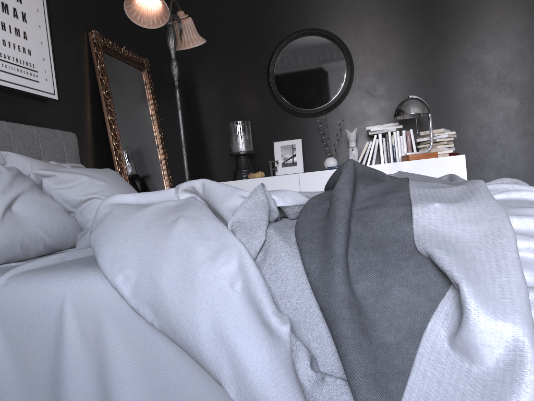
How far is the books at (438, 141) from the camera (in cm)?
445.5
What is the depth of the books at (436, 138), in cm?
445.8
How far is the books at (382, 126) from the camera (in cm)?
458.5
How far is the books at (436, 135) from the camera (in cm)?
447.8
